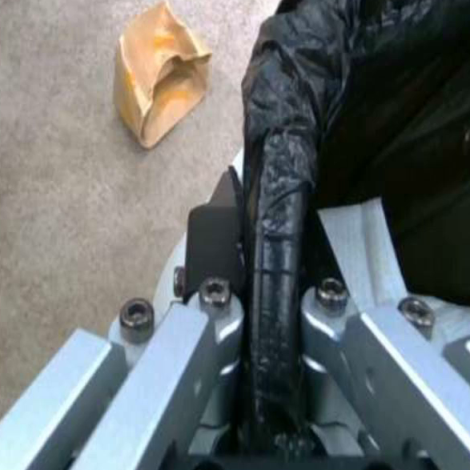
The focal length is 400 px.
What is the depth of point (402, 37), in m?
0.154
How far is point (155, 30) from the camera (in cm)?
57.1
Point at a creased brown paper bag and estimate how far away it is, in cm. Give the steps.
Location: (162, 61)
Edges: (116, 106), (196, 36)
Apparent size = √((196 − 116)² + (106 − 36)²) = 106 px
Physical size ≈ 14.3 cm
Distance = focal length × physical size / apparent size = 400 × 14.3 / 106 = 54.0 cm
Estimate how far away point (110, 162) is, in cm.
54.0
